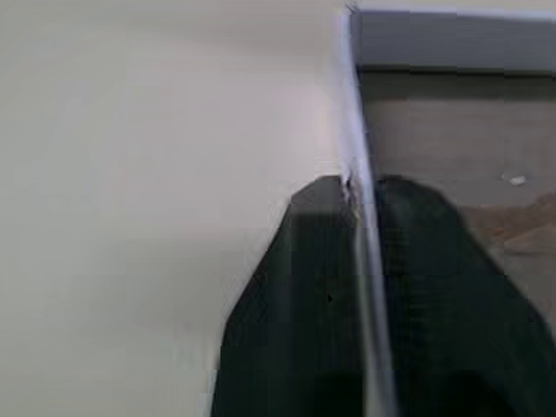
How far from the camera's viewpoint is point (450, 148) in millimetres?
117

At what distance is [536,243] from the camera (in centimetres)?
11.2

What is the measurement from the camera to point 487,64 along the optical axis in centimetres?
12.2

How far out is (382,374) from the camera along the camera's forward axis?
7.1cm

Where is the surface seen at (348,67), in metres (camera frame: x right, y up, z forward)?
(0.014, 0.029, 0.116)

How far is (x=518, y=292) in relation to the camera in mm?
70

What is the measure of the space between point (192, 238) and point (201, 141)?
0.022 metres

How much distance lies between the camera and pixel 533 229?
11.3cm

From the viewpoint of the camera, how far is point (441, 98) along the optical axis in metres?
0.120

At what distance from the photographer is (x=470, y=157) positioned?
0.117m

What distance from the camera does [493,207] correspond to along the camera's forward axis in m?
0.114

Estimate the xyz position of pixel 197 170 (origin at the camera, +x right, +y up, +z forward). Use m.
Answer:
(-0.016, 0.008, 0.120)

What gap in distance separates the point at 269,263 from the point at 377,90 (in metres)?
0.058

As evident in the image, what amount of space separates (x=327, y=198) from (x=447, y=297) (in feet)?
0.079

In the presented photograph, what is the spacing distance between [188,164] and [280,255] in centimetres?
5.0

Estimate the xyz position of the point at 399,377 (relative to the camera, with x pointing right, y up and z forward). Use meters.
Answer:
(0.014, -0.019, 0.068)

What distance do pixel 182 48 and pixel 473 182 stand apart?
0.071 meters

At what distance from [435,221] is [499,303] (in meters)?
0.015
